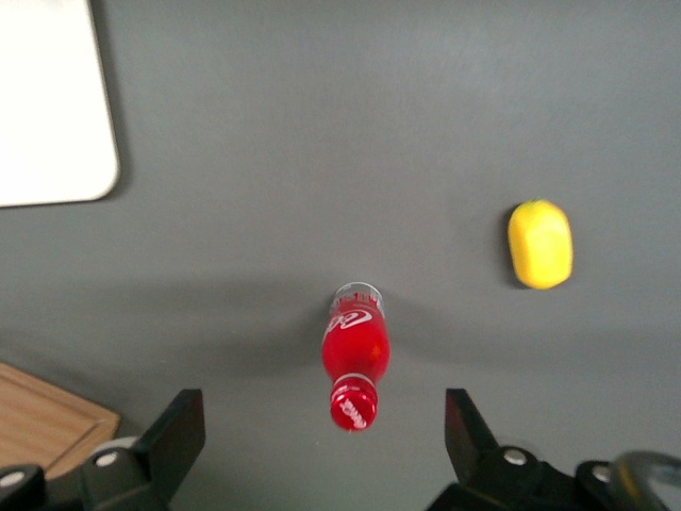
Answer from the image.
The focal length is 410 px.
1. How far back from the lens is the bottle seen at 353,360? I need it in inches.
Estimated at 10.4 in.
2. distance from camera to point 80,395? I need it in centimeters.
Point 80,395 sits about 44.7 cm away.
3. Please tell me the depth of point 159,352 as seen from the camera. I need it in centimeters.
It's about 43.5 cm away.
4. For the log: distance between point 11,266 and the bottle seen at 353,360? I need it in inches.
Somewhere around 15.2 in.
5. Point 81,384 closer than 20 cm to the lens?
No
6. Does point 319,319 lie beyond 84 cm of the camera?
No
